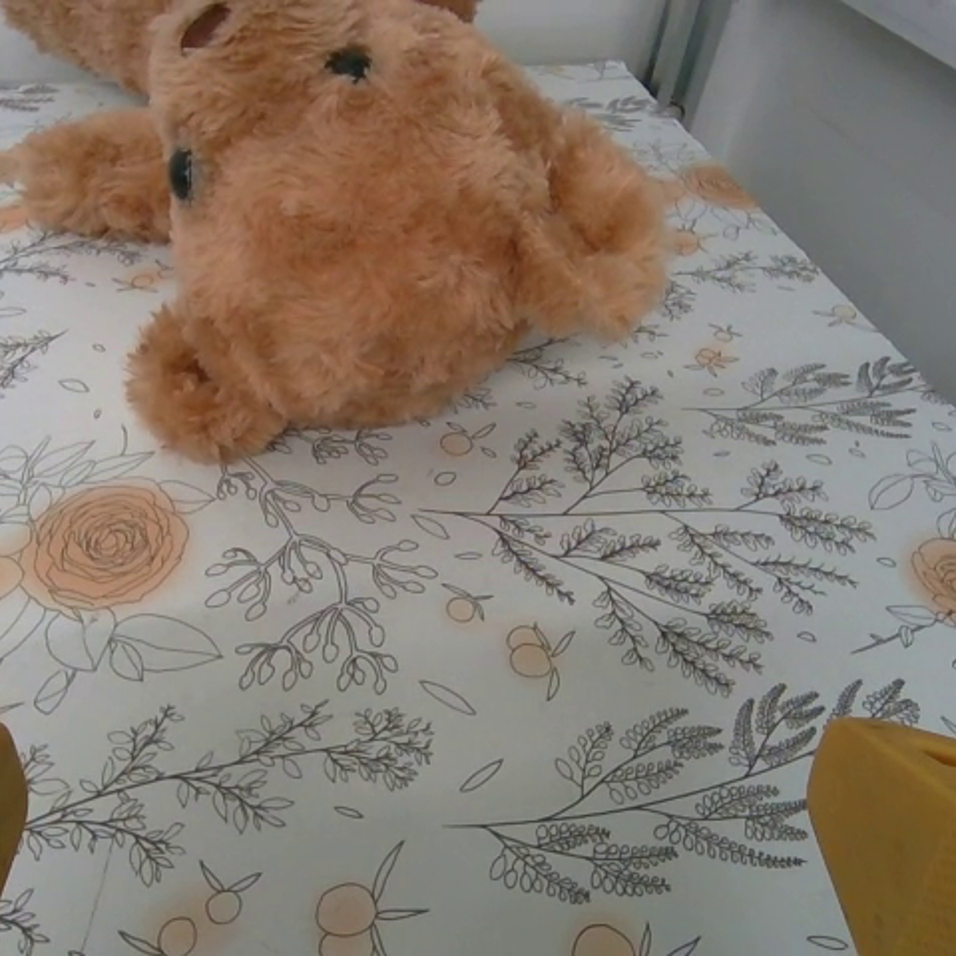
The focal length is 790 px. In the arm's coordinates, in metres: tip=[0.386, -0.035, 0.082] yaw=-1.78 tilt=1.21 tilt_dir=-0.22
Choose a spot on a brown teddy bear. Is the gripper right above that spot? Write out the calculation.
Brown teddy bear: pixel (373, 200)
Spot straight below the gripper: (400, 916)
Error right in the image: about -0.009 m
Error up in the image: about 0.126 m
Image right, in the arm's axes = (cos(yaw), sin(yaw)) = (cos(-1.78), sin(-1.78)) = (-0.208, -0.978)
Image up, in the arm's axes = (-sin(yaw), cos(yaw)) = (0.978, -0.208)
Move = error right * image right + error up * image up = -0.009 * (-0.208, -0.978) + 0.126 * (0.978, -0.208) = (0.125, -0.017) m
New position = tip + move = (0.386, -0.035) + (0.125, -0.017) = (0.511, -0.052) m
Distance to move = sqrt(0.125^2 + (-0.017)^2) = 0.126 m
Lined up (within 0.02 m)? 0.126 >= 0.02, so no
